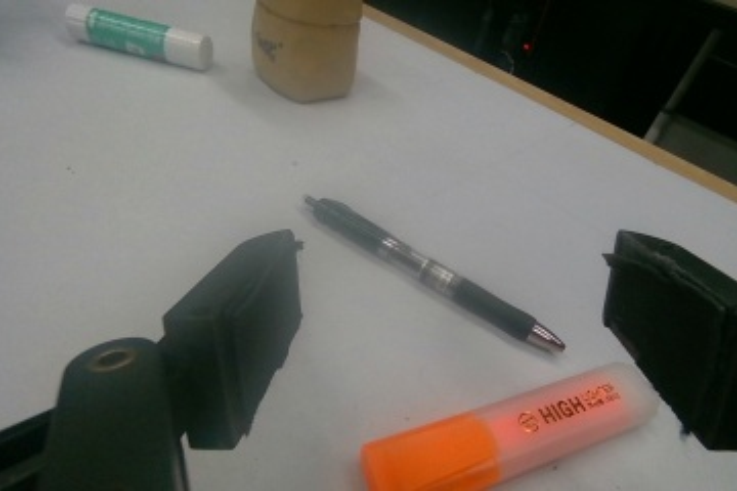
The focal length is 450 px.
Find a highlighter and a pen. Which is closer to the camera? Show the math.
Highlighter: pixel (506, 434), depth ≈ 14.9 cm
Pen: pixel (435, 275), depth ≈ 21.2 cm
Compare the depths: 14.9 < 21.2
Closer to the camera: highlighter
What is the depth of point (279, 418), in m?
0.153
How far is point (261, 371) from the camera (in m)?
0.077
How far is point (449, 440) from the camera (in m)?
0.144
